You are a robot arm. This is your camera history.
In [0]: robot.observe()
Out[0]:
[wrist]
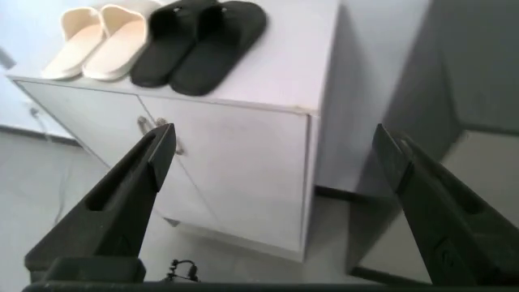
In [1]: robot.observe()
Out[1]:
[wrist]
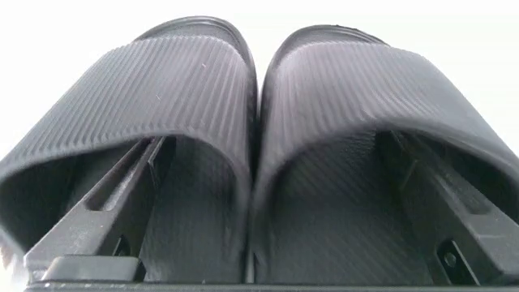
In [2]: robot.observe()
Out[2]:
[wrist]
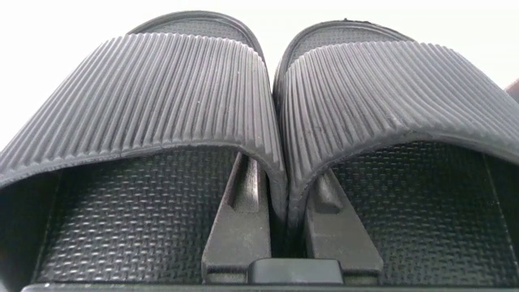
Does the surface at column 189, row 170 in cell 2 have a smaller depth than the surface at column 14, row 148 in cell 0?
Yes
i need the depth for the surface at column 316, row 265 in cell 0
86.9 cm
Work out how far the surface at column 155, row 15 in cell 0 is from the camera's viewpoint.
42.9 cm
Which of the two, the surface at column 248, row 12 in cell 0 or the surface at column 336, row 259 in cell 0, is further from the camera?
The surface at column 336, row 259 in cell 0
